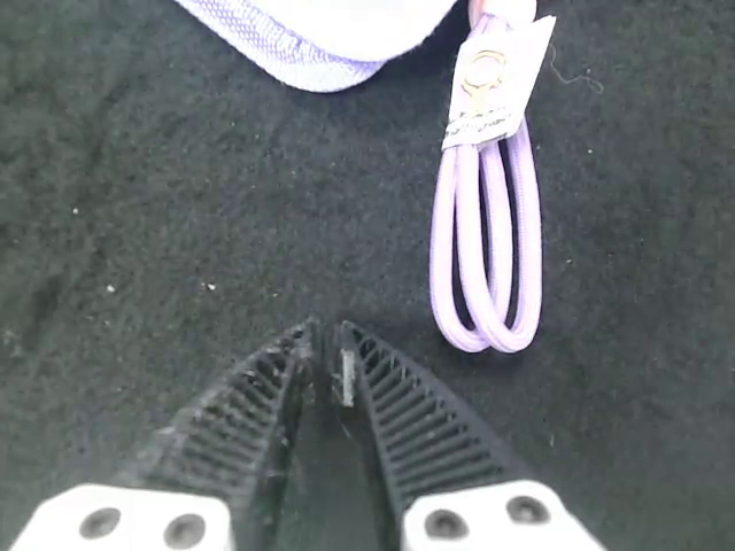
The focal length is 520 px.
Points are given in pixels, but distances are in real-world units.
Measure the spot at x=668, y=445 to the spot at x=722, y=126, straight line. 4.1 inches
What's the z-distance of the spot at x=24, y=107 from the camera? 5.6 inches
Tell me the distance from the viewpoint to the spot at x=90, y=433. 5.5 inches
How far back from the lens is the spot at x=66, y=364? 5.5 inches
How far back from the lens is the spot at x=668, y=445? 6.3 inches
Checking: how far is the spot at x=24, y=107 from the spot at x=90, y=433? 3.5 inches
